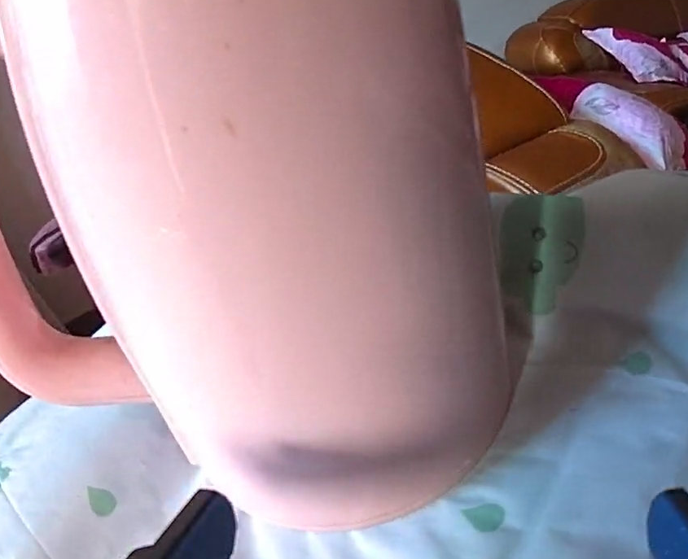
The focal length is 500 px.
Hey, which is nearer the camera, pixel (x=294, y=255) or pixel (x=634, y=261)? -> pixel (x=294, y=255)
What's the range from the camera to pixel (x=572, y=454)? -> 14.6 centimetres
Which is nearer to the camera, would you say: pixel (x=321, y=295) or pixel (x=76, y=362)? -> pixel (x=321, y=295)
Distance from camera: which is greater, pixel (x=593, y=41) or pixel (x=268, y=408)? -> pixel (x=593, y=41)
